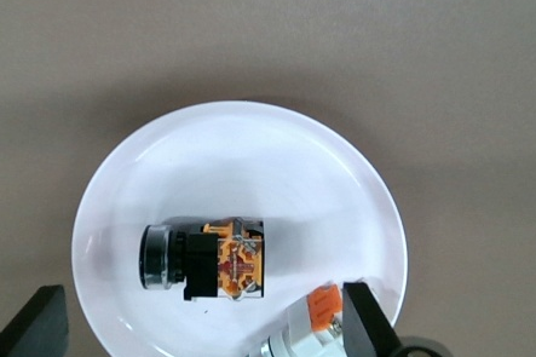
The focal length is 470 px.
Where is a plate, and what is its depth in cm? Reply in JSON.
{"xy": [220, 159], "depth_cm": 26.2}
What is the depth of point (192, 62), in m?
0.26
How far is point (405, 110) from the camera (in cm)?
25.5
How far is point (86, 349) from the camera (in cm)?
29.2
